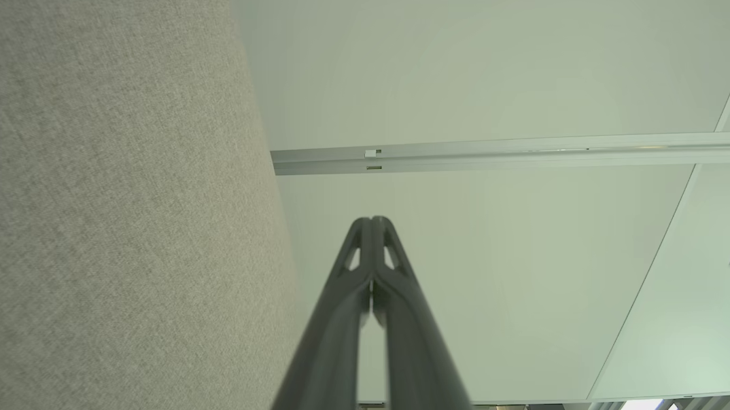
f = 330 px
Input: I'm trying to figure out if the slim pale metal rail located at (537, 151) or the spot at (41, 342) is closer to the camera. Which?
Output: The spot at (41, 342), it seems.
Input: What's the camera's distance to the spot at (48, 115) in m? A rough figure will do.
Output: 0.14 m, roughly.
